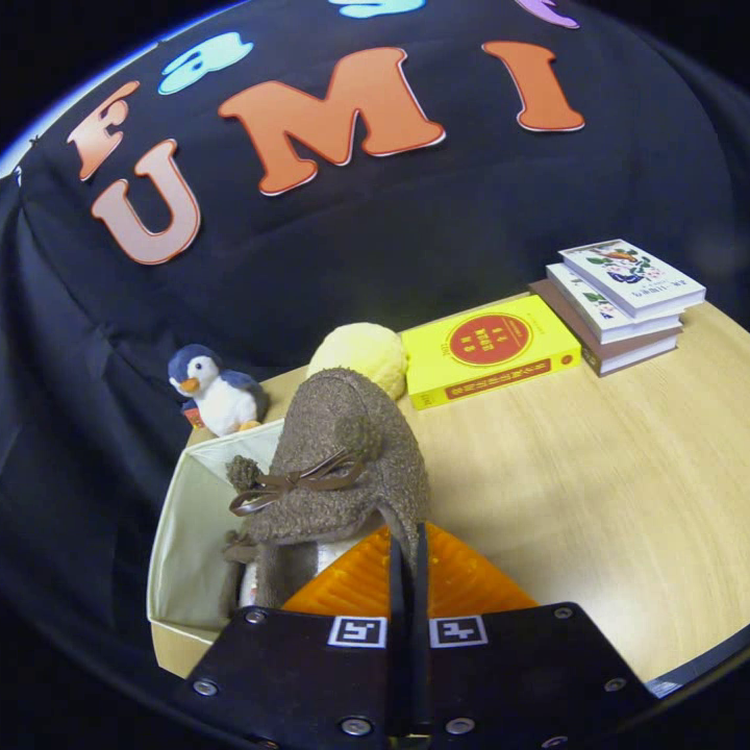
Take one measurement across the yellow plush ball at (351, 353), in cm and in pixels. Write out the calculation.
Actual size ~ 14.2 cm
Endpoints: (318, 346), (406, 366)
Apparent size = sqrt((406 - 318)**2 + (366 - 346)**2) = 90 px
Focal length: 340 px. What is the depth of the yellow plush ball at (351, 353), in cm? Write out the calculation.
Depth = focal length * actual size / apparent size = 340 * 14.2 / 90 = 53.6 cm
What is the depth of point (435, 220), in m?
0.60
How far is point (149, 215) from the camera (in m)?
0.50
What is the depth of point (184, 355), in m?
0.51
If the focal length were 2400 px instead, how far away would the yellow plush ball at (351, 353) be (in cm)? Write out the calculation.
Depth = focal length * actual size / apparent size = 2400 * 14.2 / 90 = 378.7 cm
